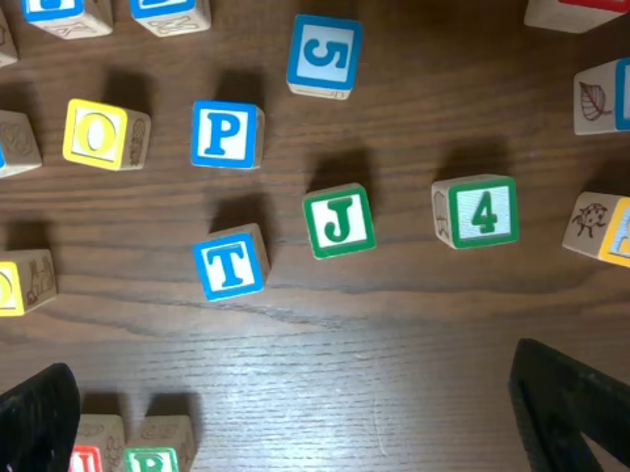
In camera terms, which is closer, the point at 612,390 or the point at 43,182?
the point at 612,390

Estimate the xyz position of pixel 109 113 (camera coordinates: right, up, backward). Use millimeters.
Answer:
(-97, 58, -194)

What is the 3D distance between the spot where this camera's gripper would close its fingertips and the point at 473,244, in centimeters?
13.8

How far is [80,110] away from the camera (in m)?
0.194

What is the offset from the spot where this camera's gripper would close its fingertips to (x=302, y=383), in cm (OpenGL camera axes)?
(0.0, -5.2, -15.5)

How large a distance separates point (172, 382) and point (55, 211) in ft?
0.399

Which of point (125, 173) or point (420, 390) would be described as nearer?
point (125, 173)

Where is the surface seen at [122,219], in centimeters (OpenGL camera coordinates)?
(-10.9, 0.9, -23.3)

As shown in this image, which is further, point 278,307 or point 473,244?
point 278,307

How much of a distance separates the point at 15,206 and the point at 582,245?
304mm

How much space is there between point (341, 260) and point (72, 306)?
16.2 centimetres

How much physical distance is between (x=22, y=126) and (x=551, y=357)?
25.6 centimetres

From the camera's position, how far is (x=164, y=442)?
9.06 inches

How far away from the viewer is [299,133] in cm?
22.4

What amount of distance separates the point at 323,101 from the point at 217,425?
19.9 centimetres

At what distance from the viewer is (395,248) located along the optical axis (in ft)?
0.768

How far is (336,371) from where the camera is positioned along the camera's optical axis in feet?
0.812

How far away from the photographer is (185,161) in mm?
227

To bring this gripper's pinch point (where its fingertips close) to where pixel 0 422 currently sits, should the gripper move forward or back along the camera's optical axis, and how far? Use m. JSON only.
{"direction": "back", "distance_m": 0.027}

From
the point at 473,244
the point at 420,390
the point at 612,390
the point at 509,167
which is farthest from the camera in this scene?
the point at 420,390

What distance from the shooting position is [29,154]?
0.217 m

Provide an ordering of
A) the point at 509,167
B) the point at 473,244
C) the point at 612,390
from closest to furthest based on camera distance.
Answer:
the point at 612,390
the point at 473,244
the point at 509,167

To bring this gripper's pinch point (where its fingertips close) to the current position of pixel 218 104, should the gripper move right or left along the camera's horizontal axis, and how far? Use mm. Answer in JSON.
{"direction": "left", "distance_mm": 37}

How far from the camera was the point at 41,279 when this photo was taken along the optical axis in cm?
22.7

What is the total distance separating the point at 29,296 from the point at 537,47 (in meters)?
0.291

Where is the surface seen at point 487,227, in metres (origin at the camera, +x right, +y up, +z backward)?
(0.078, 0.004, -0.201)

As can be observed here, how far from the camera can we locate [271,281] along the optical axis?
239mm
